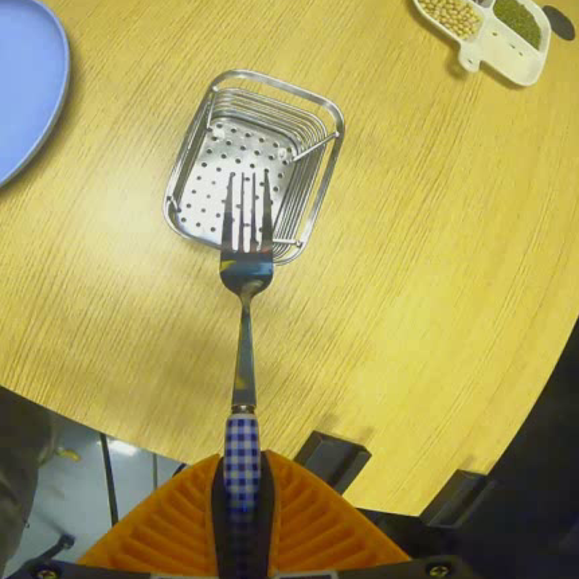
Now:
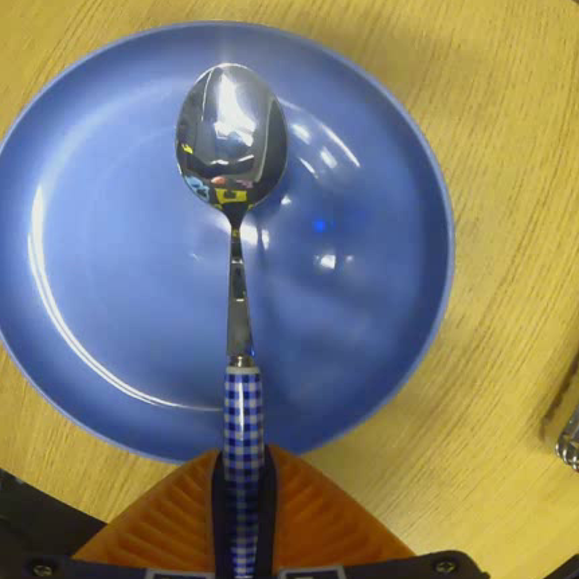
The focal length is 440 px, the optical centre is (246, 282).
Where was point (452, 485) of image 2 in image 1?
[98, 267]
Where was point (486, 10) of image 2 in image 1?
out of view
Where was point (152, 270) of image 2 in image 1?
out of view
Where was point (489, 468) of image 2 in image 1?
[127, 253]
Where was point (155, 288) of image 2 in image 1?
out of view
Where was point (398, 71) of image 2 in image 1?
[80, 10]
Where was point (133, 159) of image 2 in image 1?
out of view
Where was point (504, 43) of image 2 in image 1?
out of view
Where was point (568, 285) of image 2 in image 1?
[175, 115]
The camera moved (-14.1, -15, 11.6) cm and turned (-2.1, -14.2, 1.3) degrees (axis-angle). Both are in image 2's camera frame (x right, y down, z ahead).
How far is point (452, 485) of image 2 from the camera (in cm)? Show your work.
In image 1: (98, 267)
Lens distortion: too large to triangulate
Depth by eye ~ 19.8 cm
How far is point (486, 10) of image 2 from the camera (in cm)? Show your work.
In image 1: out of view, so can't triangulate
Depth by eye ~ 16.0 cm
